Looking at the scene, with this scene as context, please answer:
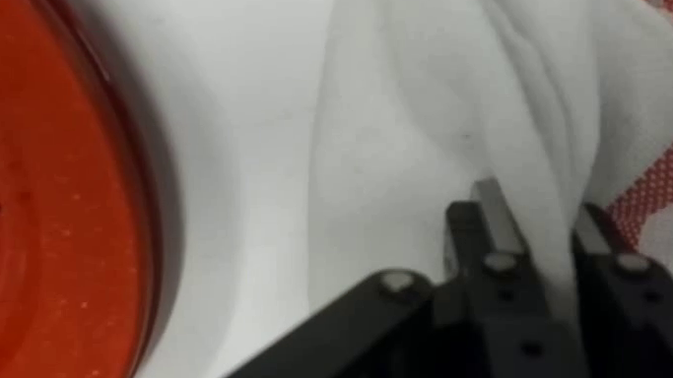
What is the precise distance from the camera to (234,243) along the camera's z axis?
0.250 m

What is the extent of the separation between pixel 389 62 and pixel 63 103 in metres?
0.091

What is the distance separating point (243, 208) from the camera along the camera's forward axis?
243mm

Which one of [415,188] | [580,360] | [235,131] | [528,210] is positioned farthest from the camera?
[235,131]

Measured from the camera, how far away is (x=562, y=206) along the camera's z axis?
0.491ft

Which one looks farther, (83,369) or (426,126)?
(83,369)

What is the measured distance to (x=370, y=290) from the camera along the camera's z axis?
4.68 inches

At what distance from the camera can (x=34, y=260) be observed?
23.8 centimetres

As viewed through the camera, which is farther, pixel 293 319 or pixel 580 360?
pixel 293 319

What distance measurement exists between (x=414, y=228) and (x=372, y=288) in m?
0.061

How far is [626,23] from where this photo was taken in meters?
0.173

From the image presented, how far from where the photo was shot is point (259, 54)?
217 millimetres

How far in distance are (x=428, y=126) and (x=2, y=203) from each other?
14.2cm

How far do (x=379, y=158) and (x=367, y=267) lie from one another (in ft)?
0.098

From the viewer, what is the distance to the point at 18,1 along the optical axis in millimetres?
185

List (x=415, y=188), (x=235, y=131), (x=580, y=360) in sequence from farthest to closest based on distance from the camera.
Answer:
(x=235, y=131) → (x=415, y=188) → (x=580, y=360)

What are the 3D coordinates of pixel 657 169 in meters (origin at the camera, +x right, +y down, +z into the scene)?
(0.086, -0.005, 0.188)

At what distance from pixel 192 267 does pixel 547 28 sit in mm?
151

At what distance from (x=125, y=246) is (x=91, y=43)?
0.060m

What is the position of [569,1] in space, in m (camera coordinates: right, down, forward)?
(0.054, -0.043, 0.162)

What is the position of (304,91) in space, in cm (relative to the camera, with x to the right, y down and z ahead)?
(-1.0, -3.0, 22.1)

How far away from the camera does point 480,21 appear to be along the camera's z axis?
0.154 m

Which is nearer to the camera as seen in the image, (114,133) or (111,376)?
(114,133)
